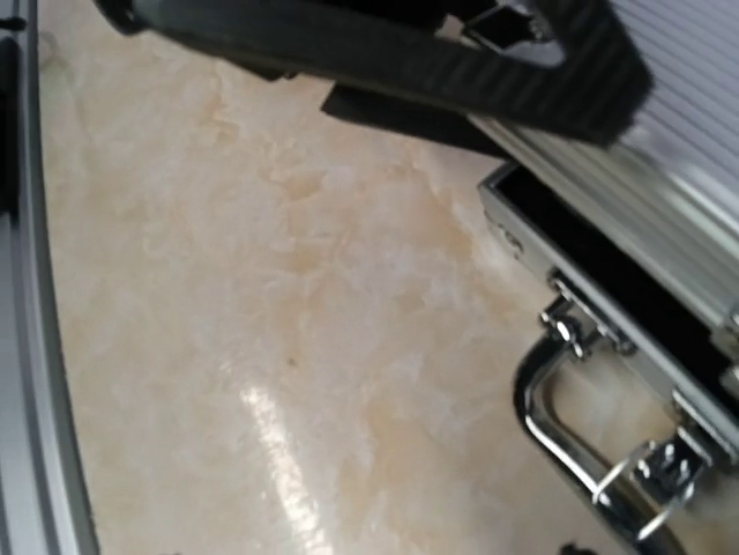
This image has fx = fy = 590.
Along the camera's viewing axis, the spot at (x=17, y=416) is 25.7 centimetres out.
The range from the camera to the chrome handle at (x=529, y=393) is 17.8 centimetres.
Of the spot at (x=583, y=72) and the spot at (x=144, y=446), the one farther from the camera is the spot at (x=144, y=446).
The chrome handle at (x=529, y=393) and the spot at (x=217, y=444) sit about 11.8 centimetres from each other.
The distance from the spot at (x=595, y=535) to the spot at (x=17, y=416) is 25.6 centimetres.
Looking through the camera, the spot at (x=217, y=444) is about 21.8 centimetres away.
Between the spot at (x=289, y=232) and the spot at (x=595, y=535), the one more in the foreground is the spot at (x=595, y=535).
The spot at (x=152, y=517) and the spot at (x=289, y=232) are 12.9 centimetres apart.
